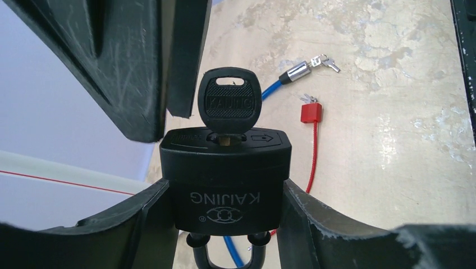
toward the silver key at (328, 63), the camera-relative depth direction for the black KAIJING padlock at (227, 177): farther
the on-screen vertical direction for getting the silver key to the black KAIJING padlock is down
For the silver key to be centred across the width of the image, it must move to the left.
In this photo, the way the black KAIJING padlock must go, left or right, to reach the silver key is right.
